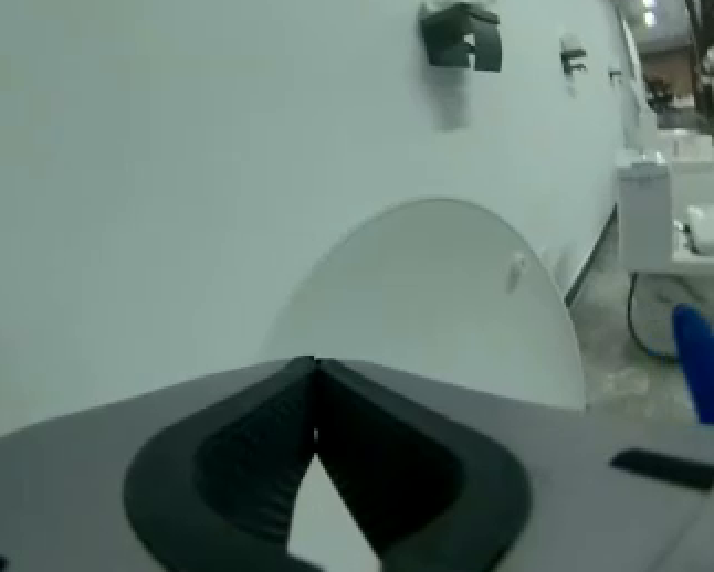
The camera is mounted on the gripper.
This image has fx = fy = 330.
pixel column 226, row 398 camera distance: 0.088 m
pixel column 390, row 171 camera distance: 0.559 m
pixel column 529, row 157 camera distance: 0.943 m
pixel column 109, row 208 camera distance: 0.298 m
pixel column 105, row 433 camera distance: 0.059 m
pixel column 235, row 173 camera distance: 0.384 m
